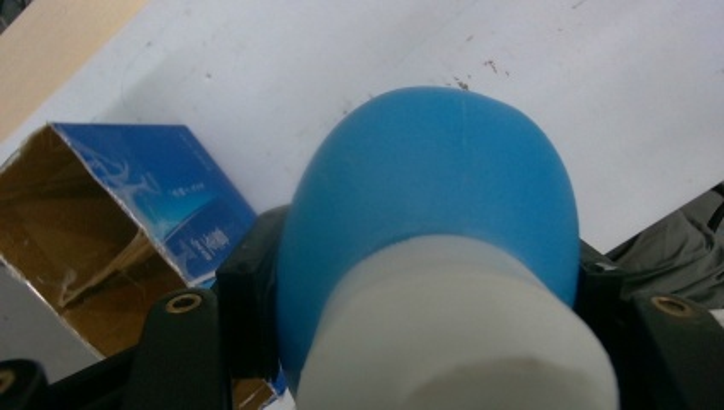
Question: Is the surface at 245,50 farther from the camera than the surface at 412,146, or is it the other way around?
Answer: The surface at 245,50.

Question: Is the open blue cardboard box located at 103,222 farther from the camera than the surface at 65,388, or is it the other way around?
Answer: The open blue cardboard box located at 103,222.

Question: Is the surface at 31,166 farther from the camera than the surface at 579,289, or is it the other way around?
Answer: The surface at 31,166.

